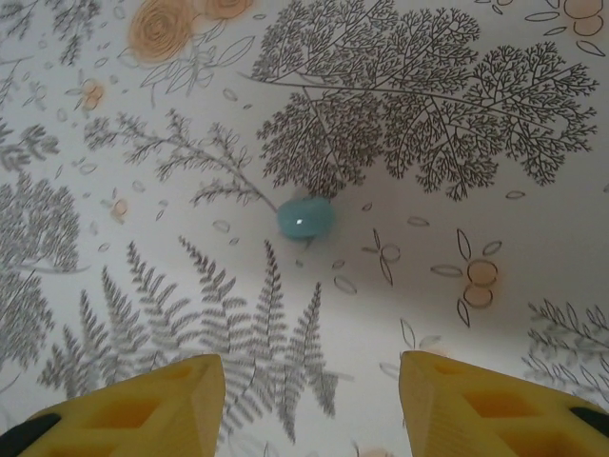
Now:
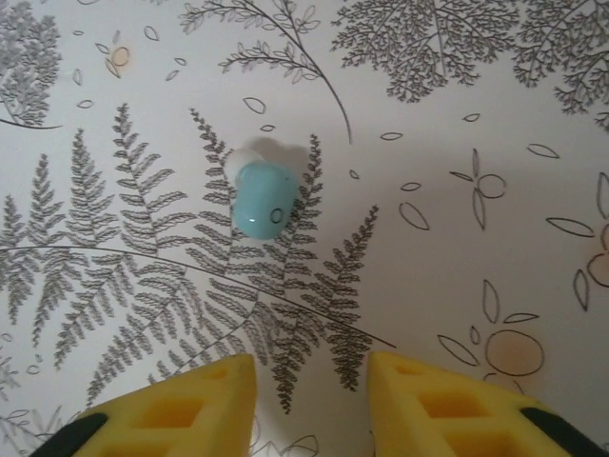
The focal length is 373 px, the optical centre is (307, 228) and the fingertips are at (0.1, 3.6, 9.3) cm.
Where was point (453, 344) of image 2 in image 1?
[391, 368]
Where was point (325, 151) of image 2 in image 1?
[275, 250]
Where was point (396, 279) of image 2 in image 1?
[343, 331]
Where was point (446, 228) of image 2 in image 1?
[368, 289]
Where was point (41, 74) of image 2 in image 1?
[67, 231]
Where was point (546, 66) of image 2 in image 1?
[407, 161]
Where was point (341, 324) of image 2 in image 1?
[314, 371]
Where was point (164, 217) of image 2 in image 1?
[178, 319]
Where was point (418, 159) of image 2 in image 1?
[338, 244]
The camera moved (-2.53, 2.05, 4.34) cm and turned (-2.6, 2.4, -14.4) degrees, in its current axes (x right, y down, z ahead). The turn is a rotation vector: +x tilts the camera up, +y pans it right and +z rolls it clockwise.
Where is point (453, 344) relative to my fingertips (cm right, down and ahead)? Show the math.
In image 1: (391, 368)
Lens distortion: small
Without the rotation = (391, 368) rotated by (2.6, -2.4, 14.4) degrees = (339, 362)
Shift in x = 339 − 453 = -114 px
Pixels from centre = 339 − 307 = 32 px
Depth = (focal length × move right − pixels from centre × move ahead) / shift = (373 × (-2.53) − 32 × 4.34) / (-114) = (-943.69 − 138.88) / (-114) = -1082.57 / (-114) = 9.5 cm
Right of the camera = (x − centre x) × depth / focal length = (453 − 307) × 9.5 / 373 = 3.7 cm
Down from the camera = (y − centre y) × depth / focal length = (344 − 228) × 9.5 / 373 = 3.0 cm
From the fingertips = (right, down, depth) − fingertips = (3.7, 3.0, 9.5) − (0.1, 3.6, 9.3) = (3.6, -0.6, 0.2) cm
Between the fingers? maybe
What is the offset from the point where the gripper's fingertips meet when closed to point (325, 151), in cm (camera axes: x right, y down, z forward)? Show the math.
In image 1: (275, 250)
Lens distortion: small
Without the rotation = (275, 250) rotated by (2.6, -2.4, 14.4) degrees = (257, 223)
Shift in y = 223 − 151 = 72 px
Pixels from centre = 223 − 228 = -5 px
Depth = (focal length × move down − pixels from centre × move ahead) / shift = (373 × 2.05 − (-5) × 4.34) / 72 = (764.65 − (-21.7)) / 72 = 786.35 / 72 = 10.9 cm
Right of the camera = (x − centre x) × depth / focal length = (325 − 307) × 10.9 / 373 = 0.5 cm
Down from the camera = (y − centre y) × depth / focal length = (151 − 228) × 10.9 / 373 = -2.3 cm
From the fingertips = (right, down, depth) − fingertips = (0.5, -2.3, 10.9) − (0.1, 3.6, 9.3) = (0.4, -5.9, 1.6) cm
Between the fingers? no
